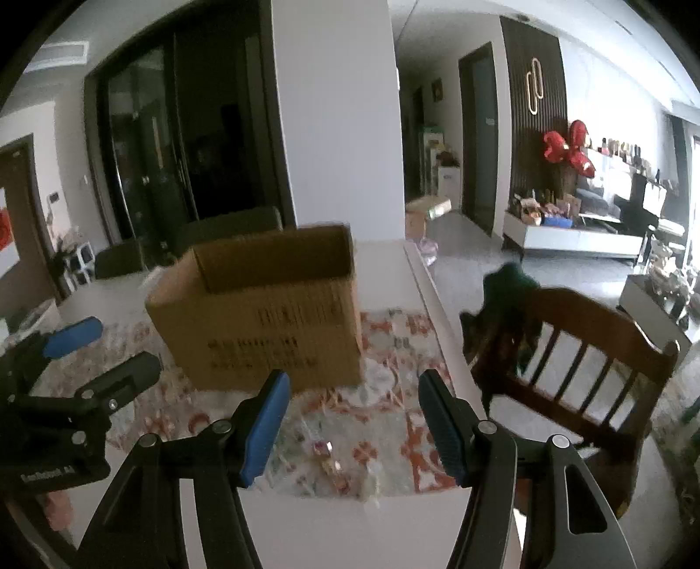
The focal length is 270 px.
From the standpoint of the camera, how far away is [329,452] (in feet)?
0.767

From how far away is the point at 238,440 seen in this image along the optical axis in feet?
0.241

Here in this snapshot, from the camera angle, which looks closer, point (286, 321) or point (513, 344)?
point (286, 321)

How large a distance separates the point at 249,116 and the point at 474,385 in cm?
170.9

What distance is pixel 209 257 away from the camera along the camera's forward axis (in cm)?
35.3

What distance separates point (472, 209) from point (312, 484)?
354.1 centimetres

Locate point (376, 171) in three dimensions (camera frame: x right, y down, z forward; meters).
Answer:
(0.116, -0.668, 1.275)

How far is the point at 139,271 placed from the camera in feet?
2.446

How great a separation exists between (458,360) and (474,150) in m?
3.356

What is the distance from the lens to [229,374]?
0.963 feet

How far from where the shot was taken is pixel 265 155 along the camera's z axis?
1325 mm

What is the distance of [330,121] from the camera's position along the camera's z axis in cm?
111.7

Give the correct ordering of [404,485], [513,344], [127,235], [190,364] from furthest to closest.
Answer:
[127,235], [513,344], [190,364], [404,485]

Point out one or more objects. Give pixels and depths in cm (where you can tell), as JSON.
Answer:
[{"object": "dark cloth", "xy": [508, 298], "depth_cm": 37.6}, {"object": "brown wooden chair", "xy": [582, 372]}]

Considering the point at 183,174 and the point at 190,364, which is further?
the point at 183,174

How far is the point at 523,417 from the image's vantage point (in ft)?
3.124

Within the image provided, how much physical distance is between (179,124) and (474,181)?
3136mm

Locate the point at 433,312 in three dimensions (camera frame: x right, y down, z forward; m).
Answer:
(0.127, 0.018, 0.420)
